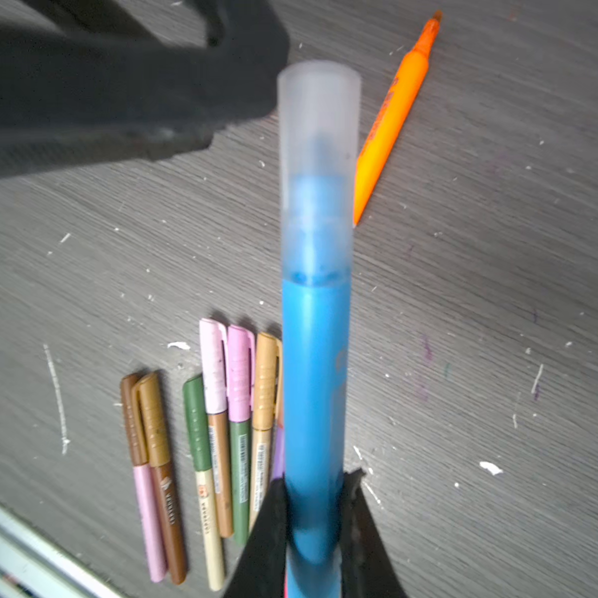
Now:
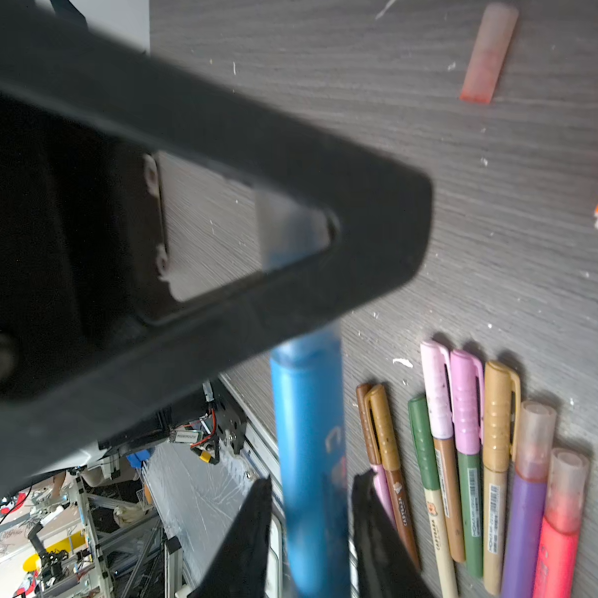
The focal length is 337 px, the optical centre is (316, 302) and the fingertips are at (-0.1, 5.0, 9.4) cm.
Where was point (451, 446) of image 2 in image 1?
[224, 419]
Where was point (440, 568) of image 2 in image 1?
[209, 554]
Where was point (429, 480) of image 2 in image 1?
[201, 461]
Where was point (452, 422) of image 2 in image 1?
[226, 395]
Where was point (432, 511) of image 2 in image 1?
[203, 494]
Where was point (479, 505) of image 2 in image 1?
[247, 469]
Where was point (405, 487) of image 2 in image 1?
[174, 481]
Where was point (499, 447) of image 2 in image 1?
[266, 407]
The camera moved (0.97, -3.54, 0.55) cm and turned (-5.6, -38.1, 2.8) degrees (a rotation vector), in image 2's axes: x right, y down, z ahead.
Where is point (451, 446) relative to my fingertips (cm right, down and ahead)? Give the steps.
In image 1: (224, 419)
Lens distortion: small
Corrected for the turn = (224, 419) rotated by (5.6, 38.1, -2.8) degrees = (463, 386)
Disparity in y = 386 − 446 = -60 px
Pixels from centre = 386 − 302 = 84 px
Depth = (focal length × move down − pixels from centre × move ahead) / disparity = (337 × (-3.54) − 84 × 0.55) / (-60) = (-1192.98 − 46.2) / (-60) = -1239.18 / (-60) = 20.7 cm
Right of the camera ≈ 8.4 cm
Down from the camera ≈ 8.3 cm
From the fingertips = (right, down, depth) − fingertips = (8.4, 8.3, 20.7) − (-0.1, 5.0, 9.4) = (8.5, 3.3, 11.3) cm
Between the fingers? no
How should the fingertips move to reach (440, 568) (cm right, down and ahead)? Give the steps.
In image 1: (209, 554)
Lens distortion: small
Corrected for the turn = (209, 554) rotated by (5.6, 38.1, -2.8) degrees = (453, 511)
Disparity in y = 511 − 568 = -57 px
Pixels from centre = 511 − 302 = 209 px
Depth = (focal length × move down − pixels from centre × move ahead) / disparity = (337 × (-3.54) − 209 × 0.55) / (-57) = (-1192.98 − 114.95) / (-57) = -1307.93 / (-57) = 22.9 cm
Right of the camera ≈ 8.5 cm
Down from the camera ≈ 17.0 cm
From the fingertips = (right, down, depth) − fingertips = (8.5, 17.0, 22.9) − (-0.1, 5.0, 9.4) = (8.6, 12.0, 13.5) cm
Between the fingers? no
